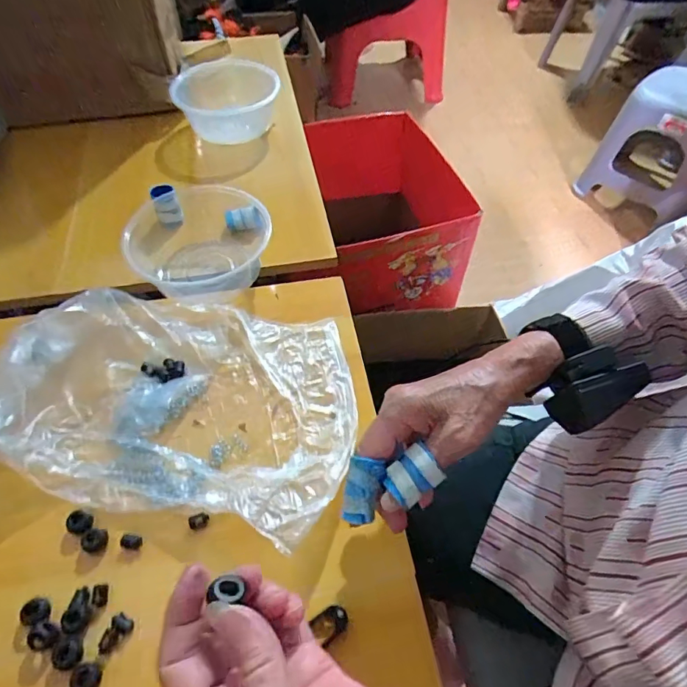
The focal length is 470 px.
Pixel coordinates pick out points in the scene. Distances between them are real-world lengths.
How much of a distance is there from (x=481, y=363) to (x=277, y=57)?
0.864 meters

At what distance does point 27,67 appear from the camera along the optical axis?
1.888 feet

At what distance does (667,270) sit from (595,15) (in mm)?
2084

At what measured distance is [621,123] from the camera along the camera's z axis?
1.227 meters

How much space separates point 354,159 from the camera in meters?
1.052

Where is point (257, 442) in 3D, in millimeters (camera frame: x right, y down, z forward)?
(-73, 83, 396)

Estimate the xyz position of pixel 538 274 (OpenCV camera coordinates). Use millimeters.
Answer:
(501, -176, 1210)

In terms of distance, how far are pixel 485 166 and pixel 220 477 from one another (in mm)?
1684

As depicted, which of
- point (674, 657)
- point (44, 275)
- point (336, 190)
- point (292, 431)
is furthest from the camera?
point (336, 190)

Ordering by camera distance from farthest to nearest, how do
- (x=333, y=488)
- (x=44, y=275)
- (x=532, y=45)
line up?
(x=532, y=45) > (x=44, y=275) > (x=333, y=488)

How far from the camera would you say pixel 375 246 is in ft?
2.489

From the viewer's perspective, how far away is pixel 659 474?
28.5 cm

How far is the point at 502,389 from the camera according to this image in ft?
0.982

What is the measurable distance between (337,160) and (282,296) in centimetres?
62.0

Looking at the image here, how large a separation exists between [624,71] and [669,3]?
0.285m

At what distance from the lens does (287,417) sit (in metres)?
0.409

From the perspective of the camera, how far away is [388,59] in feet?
5.824

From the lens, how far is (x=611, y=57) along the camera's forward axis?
168.9 cm

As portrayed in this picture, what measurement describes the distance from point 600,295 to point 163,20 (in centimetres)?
86.8

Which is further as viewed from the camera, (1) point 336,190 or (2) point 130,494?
(1) point 336,190

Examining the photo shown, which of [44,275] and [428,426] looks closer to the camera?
[428,426]

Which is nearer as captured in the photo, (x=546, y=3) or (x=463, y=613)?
(x=463, y=613)

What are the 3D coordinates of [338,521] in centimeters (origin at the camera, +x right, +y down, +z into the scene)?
(-0.4, 13.6, 36.2)
